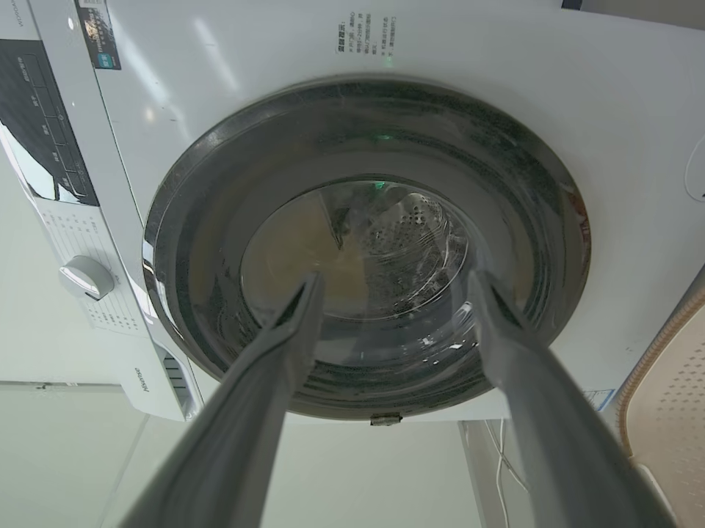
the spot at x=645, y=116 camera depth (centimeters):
34
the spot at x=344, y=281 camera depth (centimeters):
50
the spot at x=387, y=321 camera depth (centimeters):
54
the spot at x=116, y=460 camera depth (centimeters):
141
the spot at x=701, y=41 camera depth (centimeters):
30
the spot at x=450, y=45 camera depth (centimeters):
31
